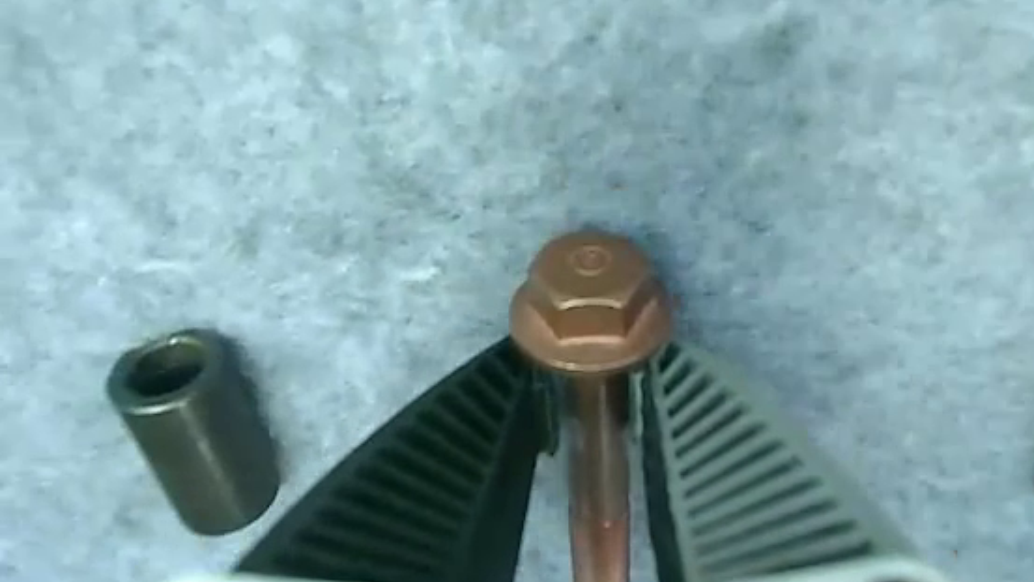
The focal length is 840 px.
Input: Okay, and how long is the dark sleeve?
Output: 0.036 m.
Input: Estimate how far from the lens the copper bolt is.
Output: 0.101 m.
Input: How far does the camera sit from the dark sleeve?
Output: 0.129 m.
